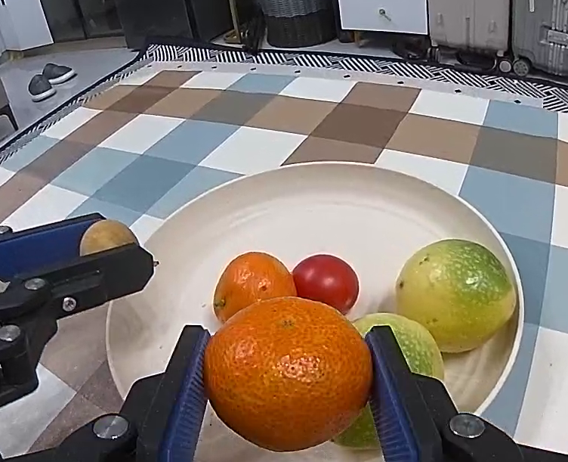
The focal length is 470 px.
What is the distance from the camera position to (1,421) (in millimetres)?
216

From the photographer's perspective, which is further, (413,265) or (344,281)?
(344,281)

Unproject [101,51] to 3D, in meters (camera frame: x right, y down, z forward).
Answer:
(-1.290, -1.259, 2.920)

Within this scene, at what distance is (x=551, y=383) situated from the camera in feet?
0.635

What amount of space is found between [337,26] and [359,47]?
255 mm

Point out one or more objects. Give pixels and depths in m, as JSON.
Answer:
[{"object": "small brown round fruit", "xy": [106, 236], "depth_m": 0.209}, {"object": "red tomato", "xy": [325, 281], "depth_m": 0.228}, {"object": "cream plate", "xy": [340, 201], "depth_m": 0.307}]

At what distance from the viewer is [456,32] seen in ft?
6.576

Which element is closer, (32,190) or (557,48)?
(32,190)

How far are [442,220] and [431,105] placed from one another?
20.0 cm

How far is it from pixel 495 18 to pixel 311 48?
100.5cm

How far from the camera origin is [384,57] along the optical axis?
7.146ft

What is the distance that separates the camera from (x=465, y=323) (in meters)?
0.189

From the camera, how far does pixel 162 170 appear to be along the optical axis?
396 millimetres

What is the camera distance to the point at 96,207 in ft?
1.204

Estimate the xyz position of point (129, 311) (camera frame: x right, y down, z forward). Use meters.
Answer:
(-0.084, 0.044, 0.241)

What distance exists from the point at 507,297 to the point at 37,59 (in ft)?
12.762

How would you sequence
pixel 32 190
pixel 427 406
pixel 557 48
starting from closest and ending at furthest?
pixel 427 406 → pixel 32 190 → pixel 557 48

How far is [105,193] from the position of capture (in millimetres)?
380
